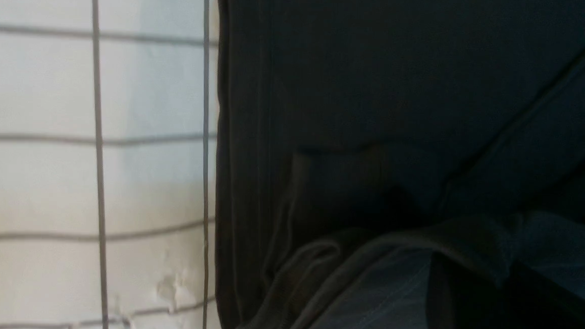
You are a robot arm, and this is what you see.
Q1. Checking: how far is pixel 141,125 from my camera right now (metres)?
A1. 0.204 metres

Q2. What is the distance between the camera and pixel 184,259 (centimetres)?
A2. 22.7 centimetres

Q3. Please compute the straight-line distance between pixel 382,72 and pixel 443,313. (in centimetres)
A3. 15.3 centimetres

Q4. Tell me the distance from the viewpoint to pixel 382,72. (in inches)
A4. 9.1 inches

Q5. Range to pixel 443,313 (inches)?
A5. 4.0 inches

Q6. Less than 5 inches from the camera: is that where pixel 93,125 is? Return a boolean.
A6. False

